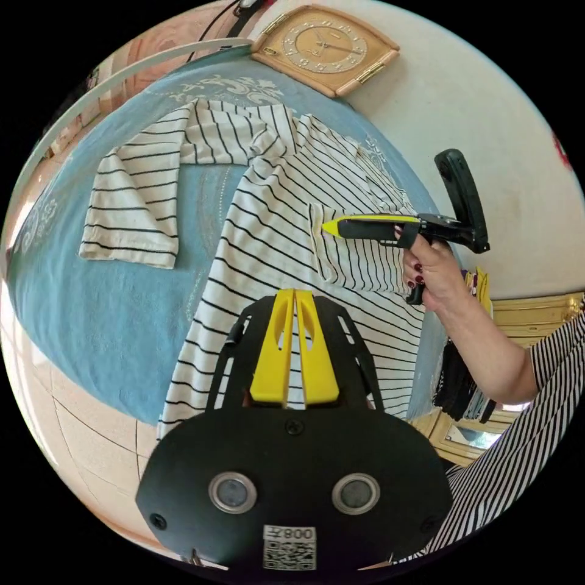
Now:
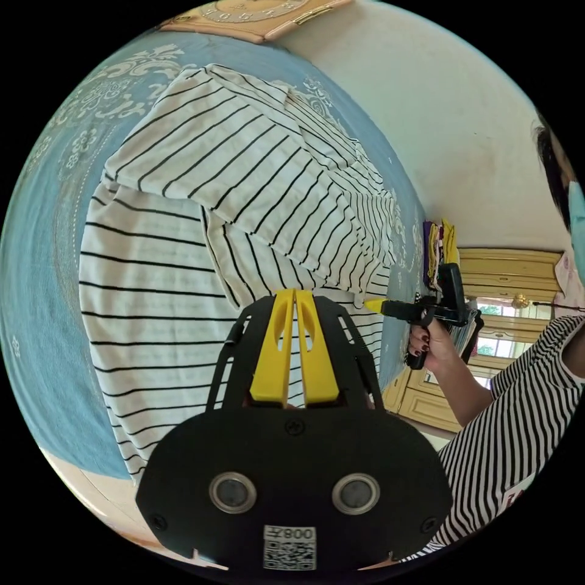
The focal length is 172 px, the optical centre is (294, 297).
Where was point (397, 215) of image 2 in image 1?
hidden
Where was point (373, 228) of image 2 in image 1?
hidden
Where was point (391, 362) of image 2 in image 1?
[420, 395]
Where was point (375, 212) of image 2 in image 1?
hidden
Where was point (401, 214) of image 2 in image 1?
hidden
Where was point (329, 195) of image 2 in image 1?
hidden
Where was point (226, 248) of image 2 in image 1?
[320, 247]
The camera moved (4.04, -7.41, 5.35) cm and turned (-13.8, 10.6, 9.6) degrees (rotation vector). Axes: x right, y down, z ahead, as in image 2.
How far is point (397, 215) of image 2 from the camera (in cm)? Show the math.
In image 1: hidden, so can't triangulate
Depth ≈ 43.5 cm
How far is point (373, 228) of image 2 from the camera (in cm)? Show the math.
In image 1: hidden, so can't triangulate
Depth ≈ 31.0 cm
